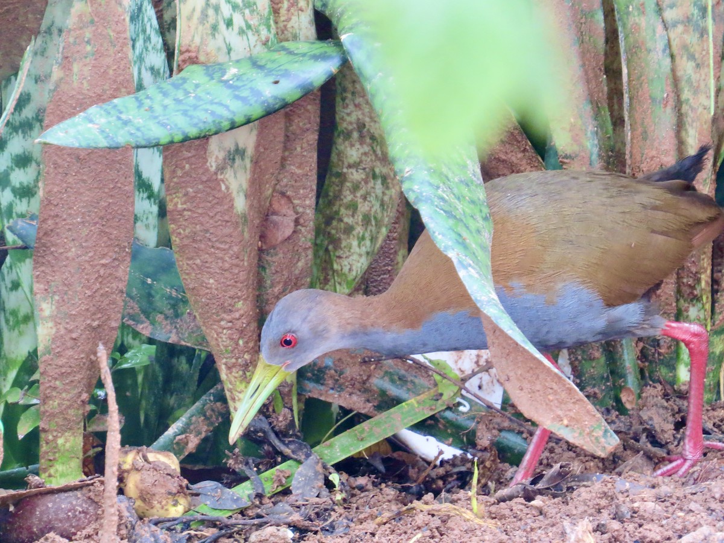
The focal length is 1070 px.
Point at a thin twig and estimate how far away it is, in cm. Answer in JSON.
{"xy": [460, 387], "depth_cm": 74.8}
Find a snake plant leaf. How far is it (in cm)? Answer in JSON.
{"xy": [203, 99], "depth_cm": 61.2}
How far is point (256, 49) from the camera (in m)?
0.66
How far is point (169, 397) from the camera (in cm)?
78.3
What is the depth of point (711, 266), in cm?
79.2
